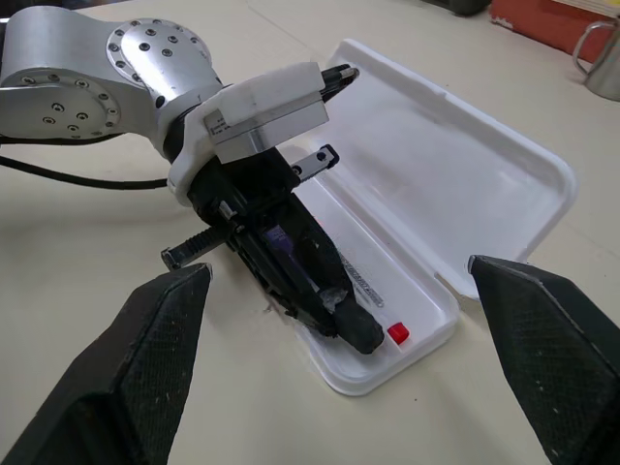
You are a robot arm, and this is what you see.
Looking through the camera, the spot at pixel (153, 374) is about 7 centimeters away.
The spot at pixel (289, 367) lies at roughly 21 centimeters from the camera.
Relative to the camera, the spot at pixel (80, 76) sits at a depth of 19 centimeters.
